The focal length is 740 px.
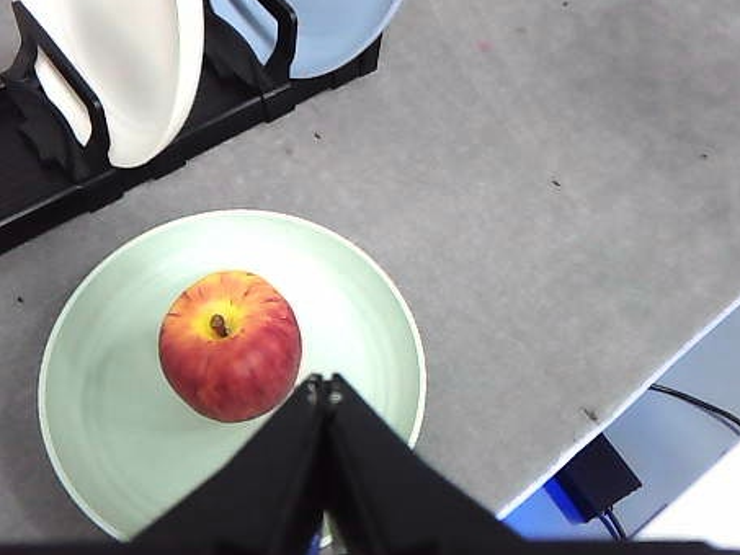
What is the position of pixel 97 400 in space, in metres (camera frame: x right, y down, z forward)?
(-0.146, 0.066, 0.393)

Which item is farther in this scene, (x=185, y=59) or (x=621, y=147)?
(x=621, y=147)

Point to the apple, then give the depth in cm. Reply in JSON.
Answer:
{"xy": [231, 343], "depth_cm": 35.3}

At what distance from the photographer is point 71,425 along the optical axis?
14.77 inches

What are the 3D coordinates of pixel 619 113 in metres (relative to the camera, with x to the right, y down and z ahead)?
(0.183, -0.121, 0.555)

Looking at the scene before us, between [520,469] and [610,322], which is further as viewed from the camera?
[610,322]

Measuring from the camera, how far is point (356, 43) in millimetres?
470

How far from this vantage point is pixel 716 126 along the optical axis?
559mm

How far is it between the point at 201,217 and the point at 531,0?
1.133ft

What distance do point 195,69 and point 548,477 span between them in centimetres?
28.5

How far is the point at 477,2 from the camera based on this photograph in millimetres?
600

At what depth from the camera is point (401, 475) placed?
0.094 m

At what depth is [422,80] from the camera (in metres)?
0.548

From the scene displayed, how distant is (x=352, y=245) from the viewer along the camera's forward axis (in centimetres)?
43.8

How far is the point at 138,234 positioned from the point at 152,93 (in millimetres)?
89

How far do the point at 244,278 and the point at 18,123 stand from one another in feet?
0.733

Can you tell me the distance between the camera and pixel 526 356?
444 mm

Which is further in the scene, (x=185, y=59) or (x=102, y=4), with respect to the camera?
(x=102, y=4)
